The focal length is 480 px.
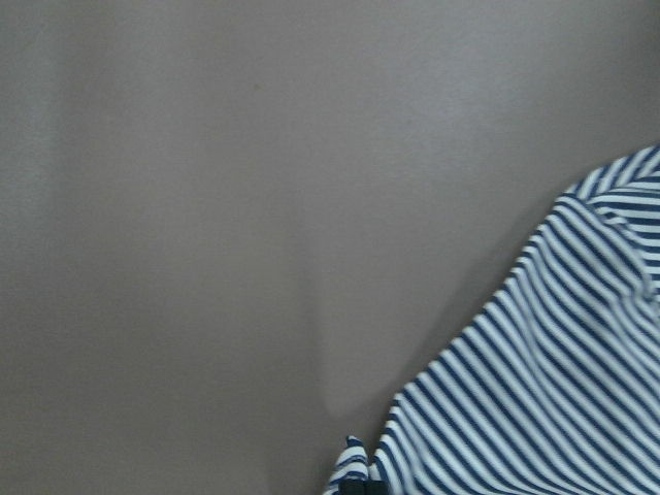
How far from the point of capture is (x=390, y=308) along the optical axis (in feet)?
0.647

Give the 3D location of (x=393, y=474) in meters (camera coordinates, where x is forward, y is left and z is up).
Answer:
(0.176, -0.023, -0.082)

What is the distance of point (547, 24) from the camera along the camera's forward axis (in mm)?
238

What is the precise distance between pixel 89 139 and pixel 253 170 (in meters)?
0.070

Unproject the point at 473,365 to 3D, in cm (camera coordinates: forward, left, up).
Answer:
(19.0, -5.7, -4.6)

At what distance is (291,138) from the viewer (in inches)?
8.29

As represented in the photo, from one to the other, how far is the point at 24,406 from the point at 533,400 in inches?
7.58

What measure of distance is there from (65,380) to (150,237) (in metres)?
0.061

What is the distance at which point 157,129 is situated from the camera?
0.206 metres

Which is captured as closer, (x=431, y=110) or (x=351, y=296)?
(x=351, y=296)

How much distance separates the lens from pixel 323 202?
0.205 meters

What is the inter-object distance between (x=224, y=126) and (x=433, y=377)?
0.137 meters

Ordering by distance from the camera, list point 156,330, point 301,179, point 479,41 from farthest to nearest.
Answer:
point 479,41
point 301,179
point 156,330

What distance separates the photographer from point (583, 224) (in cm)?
20.8

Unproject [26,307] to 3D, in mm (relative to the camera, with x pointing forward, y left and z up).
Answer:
(183, 117, -22)

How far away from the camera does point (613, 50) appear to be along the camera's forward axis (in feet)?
0.782

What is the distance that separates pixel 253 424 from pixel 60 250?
0.336 feet

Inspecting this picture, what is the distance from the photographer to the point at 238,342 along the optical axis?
188mm

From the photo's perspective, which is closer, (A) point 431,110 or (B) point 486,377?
(B) point 486,377

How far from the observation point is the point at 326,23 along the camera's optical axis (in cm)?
22.6

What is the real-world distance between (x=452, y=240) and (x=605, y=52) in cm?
13.0

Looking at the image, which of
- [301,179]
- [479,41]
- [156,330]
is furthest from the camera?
[479,41]
